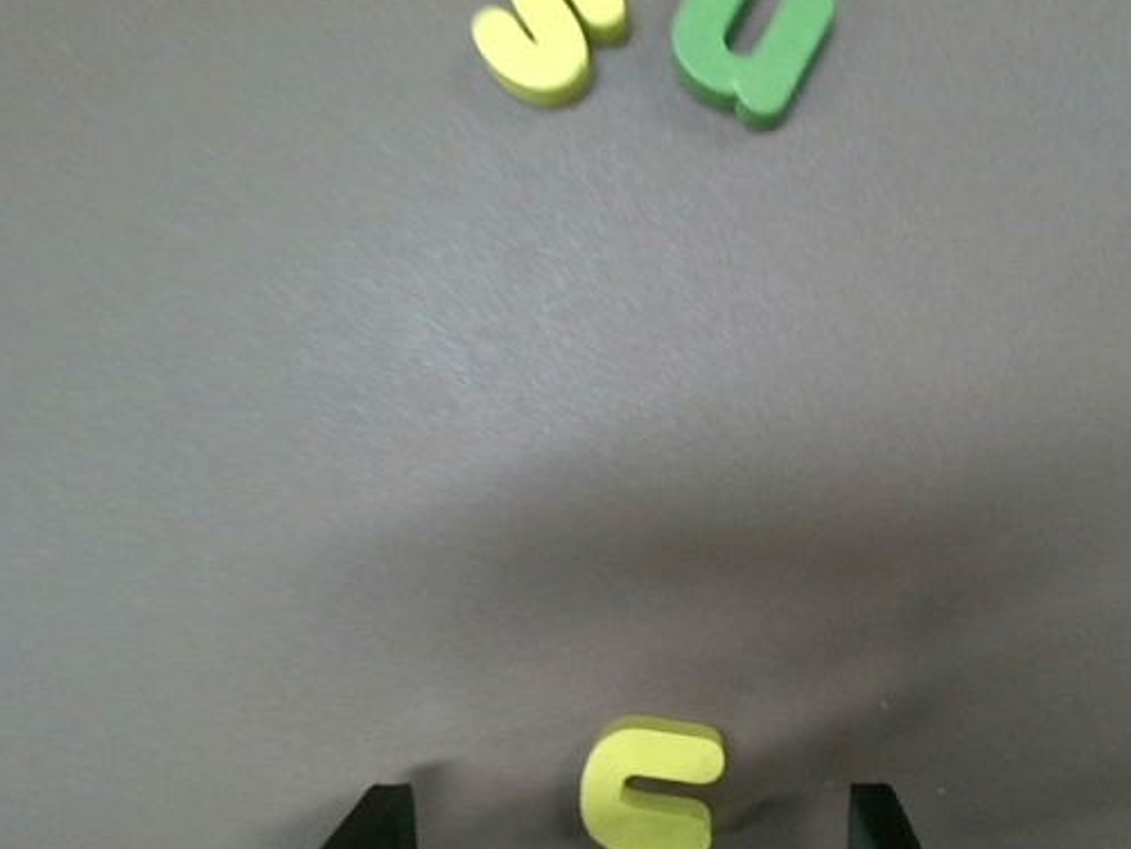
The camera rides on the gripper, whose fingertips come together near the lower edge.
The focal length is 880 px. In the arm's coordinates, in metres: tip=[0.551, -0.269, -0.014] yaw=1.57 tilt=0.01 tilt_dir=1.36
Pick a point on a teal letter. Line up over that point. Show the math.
Teal letter: at (757, 84)
Spot straight below the gripper: (631, 814)
Gap right in the image ≈ 0.025 m
Gap up in the image ≈ 0.130 m
Image right, in the arm's axes = (cos(yaw), sin(yaw)) = (cos(1.57), sin(1.57)) = (0.001, 1.000)
Image up, in the arm's axes = (-sin(yaw), cos(yaw)) = (-1.000, 0.001)
Move = gap right × image right + gap up × image up = 0.025 × (0.001, 1.000) + 0.130 × (-1.000, 0.001) = (-0.130, 0.025) m
Target = tip + move = (0.551, -0.269) + (-0.130, 0.025) = (0.421, -0.244) m
Distance to move = √((-0.130)² + 0.025²) = 0.132 m
Lined up before moving (within 0.02 m)? 0.132 ≥ 0.02, so no
